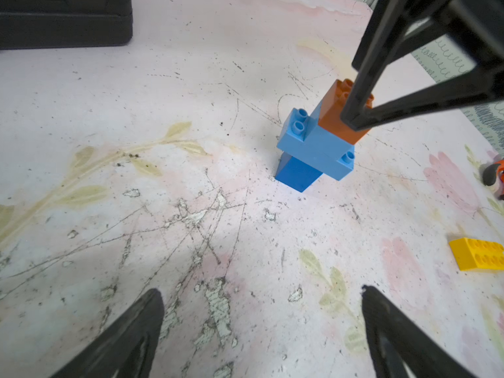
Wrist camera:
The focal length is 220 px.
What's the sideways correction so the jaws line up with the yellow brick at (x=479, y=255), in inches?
9.6 inches right
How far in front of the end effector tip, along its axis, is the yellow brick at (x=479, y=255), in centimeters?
about 12.0 centimeters
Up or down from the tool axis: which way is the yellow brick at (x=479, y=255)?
down
